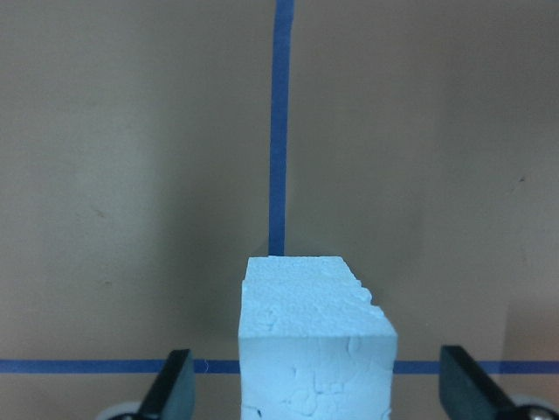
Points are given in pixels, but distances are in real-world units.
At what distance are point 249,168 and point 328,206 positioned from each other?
0.184ft

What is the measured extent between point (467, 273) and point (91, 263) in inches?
9.83

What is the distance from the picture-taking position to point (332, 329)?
0.161 meters

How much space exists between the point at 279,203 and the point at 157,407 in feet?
0.534

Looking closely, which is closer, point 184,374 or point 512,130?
point 184,374

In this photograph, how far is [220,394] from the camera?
0.284 metres

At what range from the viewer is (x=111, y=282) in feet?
0.871

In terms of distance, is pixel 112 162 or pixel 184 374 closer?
pixel 184 374

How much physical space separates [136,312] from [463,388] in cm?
21.1

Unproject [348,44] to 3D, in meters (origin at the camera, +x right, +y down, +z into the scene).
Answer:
(0.039, -0.100, 0.241)

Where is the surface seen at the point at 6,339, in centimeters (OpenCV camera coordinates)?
(-18.5, 8.6, 27.0)

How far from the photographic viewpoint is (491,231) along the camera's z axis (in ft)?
0.881

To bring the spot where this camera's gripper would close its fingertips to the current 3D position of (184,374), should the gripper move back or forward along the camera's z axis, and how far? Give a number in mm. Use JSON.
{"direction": "back", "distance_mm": 26}

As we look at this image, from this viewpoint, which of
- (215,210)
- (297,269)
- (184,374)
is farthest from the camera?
(215,210)

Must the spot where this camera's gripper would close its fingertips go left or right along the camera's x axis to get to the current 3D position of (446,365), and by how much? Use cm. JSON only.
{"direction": "right", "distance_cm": 4.4}

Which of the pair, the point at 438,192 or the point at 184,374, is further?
the point at 438,192

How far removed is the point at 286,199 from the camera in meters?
0.259

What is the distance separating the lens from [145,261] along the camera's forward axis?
0.865 ft

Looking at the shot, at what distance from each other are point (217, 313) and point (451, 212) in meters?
0.169

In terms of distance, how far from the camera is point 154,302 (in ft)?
0.883

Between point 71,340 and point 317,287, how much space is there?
179mm

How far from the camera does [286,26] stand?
0.781 feet

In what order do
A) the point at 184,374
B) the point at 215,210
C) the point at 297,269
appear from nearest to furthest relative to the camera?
the point at 184,374 → the point at 297,269 → the point at 215,210

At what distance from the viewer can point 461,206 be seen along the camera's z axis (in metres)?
0.264

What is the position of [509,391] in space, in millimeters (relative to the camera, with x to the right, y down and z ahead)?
(165, 130, 292)

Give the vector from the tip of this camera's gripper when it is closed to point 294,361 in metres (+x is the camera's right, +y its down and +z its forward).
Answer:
(-0.007, 0.001, -0.003)

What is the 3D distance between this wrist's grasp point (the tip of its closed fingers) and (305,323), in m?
0.013
